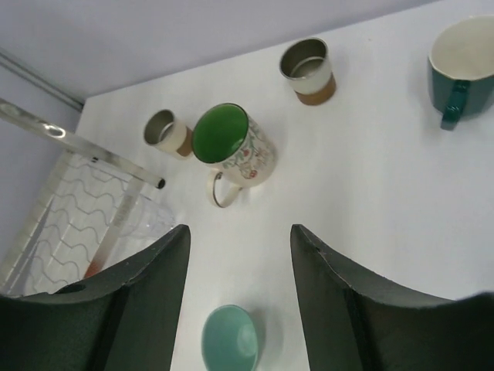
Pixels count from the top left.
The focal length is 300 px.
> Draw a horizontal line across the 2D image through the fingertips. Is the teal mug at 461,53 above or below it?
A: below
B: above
B
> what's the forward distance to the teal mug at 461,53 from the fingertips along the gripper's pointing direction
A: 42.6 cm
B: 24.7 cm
B
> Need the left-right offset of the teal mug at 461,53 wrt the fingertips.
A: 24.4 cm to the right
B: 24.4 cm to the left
A
